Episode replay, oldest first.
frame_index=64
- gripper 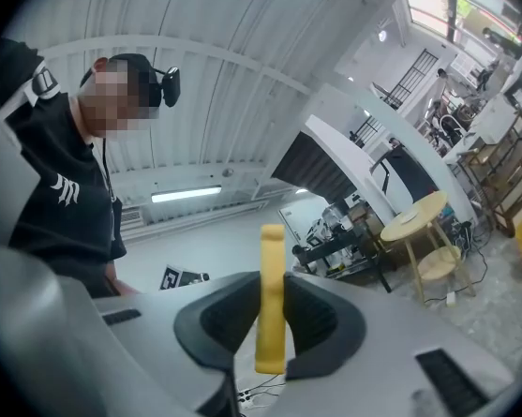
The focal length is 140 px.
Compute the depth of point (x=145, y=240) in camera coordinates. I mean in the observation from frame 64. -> 2.63 m
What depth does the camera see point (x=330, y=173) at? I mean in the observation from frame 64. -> 3.11 m
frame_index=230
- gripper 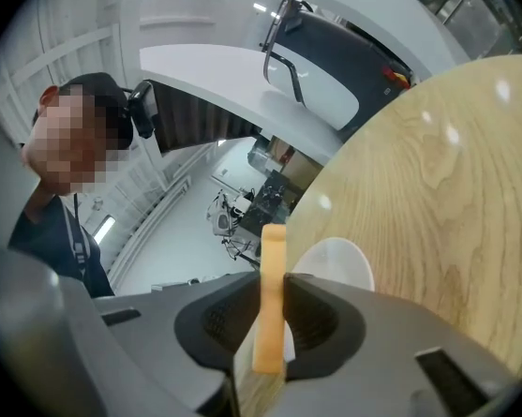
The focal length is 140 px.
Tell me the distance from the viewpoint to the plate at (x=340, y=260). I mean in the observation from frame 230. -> 0.14 m
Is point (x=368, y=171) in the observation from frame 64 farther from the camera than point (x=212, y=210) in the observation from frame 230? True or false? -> True
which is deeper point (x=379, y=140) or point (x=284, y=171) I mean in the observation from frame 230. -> Point (x=284, y=171)
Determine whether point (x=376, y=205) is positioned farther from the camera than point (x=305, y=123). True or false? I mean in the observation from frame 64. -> False
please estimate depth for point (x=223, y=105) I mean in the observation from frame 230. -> 0.90 m
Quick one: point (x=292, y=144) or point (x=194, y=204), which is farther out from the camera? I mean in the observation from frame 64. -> Point (x=194, y=204)
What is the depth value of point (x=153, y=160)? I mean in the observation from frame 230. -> 1.90 m
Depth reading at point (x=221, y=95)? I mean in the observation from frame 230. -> 0.85 m
